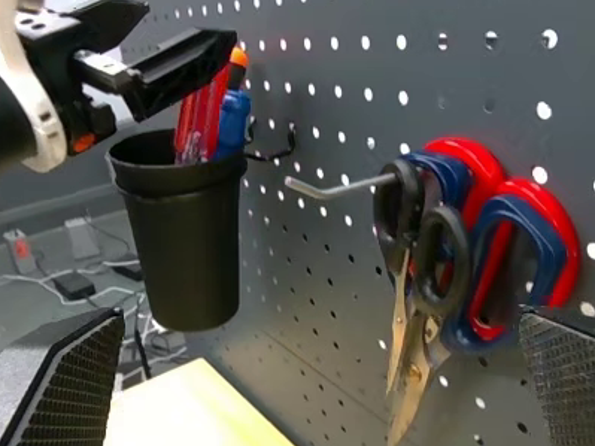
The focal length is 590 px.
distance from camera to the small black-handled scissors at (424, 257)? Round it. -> 24 centimetres
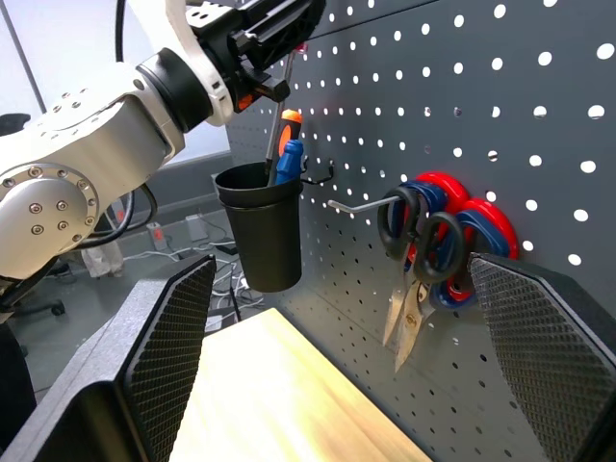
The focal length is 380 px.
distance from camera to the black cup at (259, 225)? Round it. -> 33 centimetres
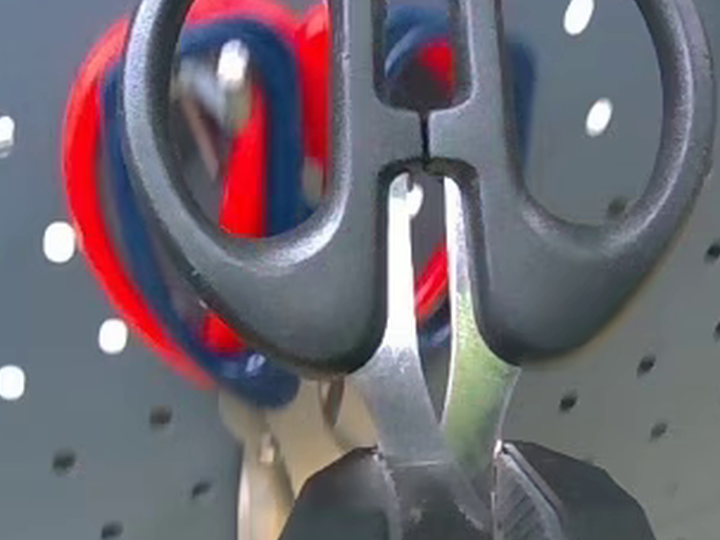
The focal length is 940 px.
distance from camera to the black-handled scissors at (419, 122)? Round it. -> 10 centimetres
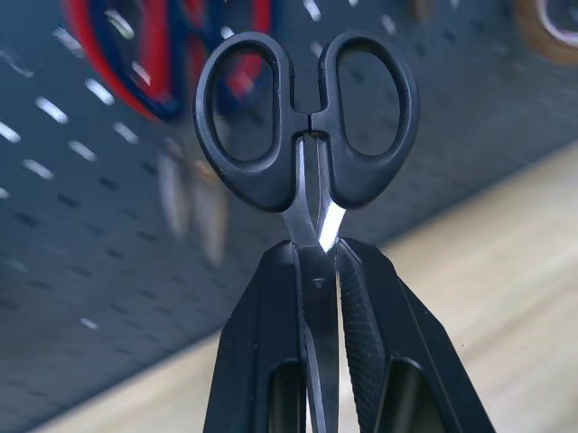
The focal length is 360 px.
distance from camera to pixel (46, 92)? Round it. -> 16 centimetres
